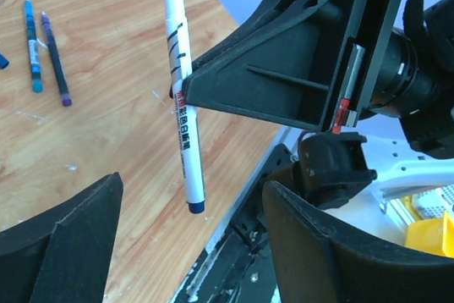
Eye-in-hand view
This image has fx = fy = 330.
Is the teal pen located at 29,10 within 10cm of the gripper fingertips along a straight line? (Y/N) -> N
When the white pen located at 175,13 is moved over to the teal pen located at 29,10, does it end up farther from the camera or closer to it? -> farther
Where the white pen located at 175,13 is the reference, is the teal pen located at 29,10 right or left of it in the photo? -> left
